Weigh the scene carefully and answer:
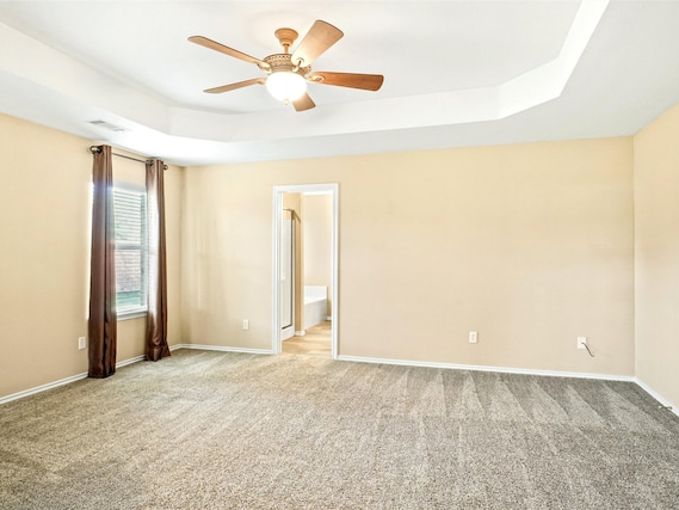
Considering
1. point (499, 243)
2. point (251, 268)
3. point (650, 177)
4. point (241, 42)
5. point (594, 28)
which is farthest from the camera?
point (251, 268)

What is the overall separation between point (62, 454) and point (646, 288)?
16.3 ft

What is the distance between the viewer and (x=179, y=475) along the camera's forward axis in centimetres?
237

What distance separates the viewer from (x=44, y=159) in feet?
12.6

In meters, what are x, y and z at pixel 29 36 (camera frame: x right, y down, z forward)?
(-2.19, -1.54, 2.85)

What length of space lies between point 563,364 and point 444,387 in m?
1.39

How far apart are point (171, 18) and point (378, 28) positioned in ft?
4.51

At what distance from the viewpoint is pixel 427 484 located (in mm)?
2274

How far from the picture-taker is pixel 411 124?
3876 millimetres

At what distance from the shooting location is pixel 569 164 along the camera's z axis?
4243 millimetres

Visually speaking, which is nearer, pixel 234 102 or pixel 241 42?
pixel 241 42

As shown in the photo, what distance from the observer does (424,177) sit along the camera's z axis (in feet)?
15.4

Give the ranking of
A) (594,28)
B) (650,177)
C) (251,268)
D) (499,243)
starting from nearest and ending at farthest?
(594,28)
(650,177)
(499,243)
(251,268)

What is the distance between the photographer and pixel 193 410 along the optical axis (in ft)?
11.0

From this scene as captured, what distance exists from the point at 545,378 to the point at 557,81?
2882 millimetres

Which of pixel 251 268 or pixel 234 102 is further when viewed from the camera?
pixel 251 268

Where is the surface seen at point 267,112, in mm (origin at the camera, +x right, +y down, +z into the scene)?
(-774, -1537, 4358)

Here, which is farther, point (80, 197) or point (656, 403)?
point (80, 197)

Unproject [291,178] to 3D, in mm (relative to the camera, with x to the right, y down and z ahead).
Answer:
(-616, -986, 5196)

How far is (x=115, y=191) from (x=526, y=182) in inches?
183

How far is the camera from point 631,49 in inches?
94.2

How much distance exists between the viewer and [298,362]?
4.85 meters

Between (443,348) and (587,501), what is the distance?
2510 mm
